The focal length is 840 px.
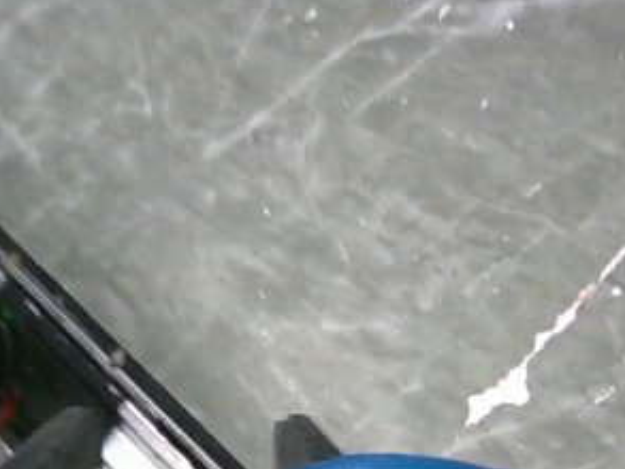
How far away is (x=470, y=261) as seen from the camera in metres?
0.414

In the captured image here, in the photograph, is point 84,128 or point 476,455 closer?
point 476,455

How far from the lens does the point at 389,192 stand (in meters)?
0.428

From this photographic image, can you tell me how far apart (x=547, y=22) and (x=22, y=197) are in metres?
0.310

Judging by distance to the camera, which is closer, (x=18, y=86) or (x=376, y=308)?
(x=376, y=308)

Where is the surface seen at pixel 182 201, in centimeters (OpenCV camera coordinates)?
(-7.3, -1.8, 46.9)

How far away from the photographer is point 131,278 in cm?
48.0

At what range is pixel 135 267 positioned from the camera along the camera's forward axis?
1.570 feet

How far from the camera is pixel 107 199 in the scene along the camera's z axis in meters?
0.486

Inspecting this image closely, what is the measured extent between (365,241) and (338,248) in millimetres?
15

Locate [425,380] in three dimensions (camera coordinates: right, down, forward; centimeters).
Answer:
(5.5, 7.3, 42.0)

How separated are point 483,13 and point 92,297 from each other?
26.2 centimetres

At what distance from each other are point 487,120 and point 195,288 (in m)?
0.177

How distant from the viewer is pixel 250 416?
45.2cm

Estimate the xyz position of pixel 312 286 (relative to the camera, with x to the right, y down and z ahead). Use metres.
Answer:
(-0.001, 0.028, 0.441)

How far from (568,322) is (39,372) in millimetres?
299

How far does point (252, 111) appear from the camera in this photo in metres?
0.455

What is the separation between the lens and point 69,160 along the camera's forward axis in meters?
0.496

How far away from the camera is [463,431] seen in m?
0.413

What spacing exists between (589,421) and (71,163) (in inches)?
12.46
